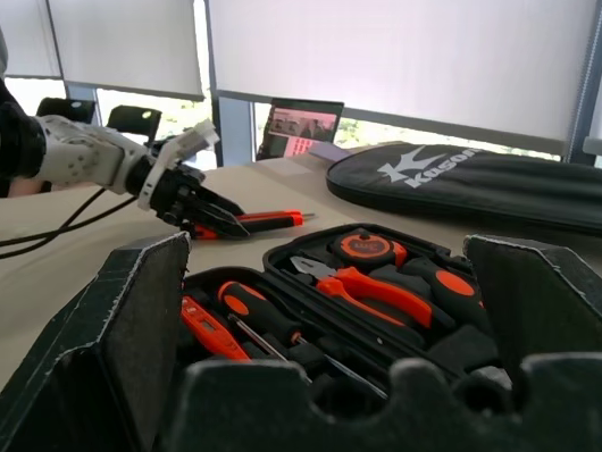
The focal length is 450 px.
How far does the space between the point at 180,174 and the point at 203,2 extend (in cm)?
134.0

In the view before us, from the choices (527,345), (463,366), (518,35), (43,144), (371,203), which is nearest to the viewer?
(527,345)

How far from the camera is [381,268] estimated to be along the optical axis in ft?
1.226

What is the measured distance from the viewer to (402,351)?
26.8 centimetres

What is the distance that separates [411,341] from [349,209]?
0.308 m

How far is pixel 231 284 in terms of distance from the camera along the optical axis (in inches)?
13.58

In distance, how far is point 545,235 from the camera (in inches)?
18.25

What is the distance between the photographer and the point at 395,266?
0.396 meters

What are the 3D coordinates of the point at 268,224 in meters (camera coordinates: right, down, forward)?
(-0.035, -0.003, 0.487)

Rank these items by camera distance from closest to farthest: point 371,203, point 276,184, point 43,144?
point 43,144
point 371,203
point 276,184

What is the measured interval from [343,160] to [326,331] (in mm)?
453

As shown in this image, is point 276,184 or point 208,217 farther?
point 276,184

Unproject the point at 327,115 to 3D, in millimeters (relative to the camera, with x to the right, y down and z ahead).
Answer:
(63, -262, 1061)

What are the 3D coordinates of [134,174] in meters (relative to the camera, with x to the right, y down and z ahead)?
(-0.172, -0.054, 0.466)

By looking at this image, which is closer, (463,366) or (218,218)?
(463,366)

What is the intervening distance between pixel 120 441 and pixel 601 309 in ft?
0.232

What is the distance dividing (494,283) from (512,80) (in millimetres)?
933

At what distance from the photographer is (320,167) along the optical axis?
0.769m

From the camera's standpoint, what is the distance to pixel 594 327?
6.2cm

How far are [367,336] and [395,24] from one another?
95.4cm

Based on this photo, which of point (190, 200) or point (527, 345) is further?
point (190, 200)

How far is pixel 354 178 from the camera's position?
61.5cm

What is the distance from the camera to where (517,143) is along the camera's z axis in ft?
2.973
